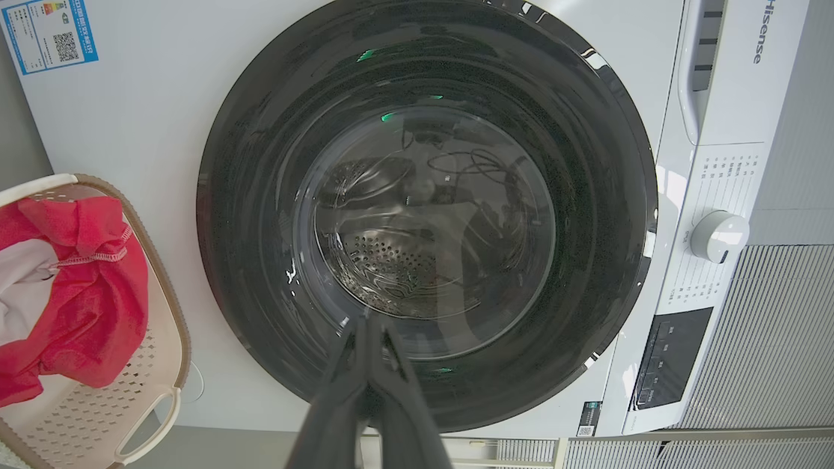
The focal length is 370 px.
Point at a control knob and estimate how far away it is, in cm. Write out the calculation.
Position in the image: (719, 235)
Edges: (694, 227), (743, 245)
Size in pixels = √((743 - 694)² + (245 - 227)²) = 52 px
Physical size ≈ 5.3 cm
Depth = focal length × physical size / size in pixels = 370 × 5.3 / 52 = 37.7 cm
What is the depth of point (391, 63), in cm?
31.6
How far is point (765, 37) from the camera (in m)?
0.28
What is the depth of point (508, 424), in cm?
47.6
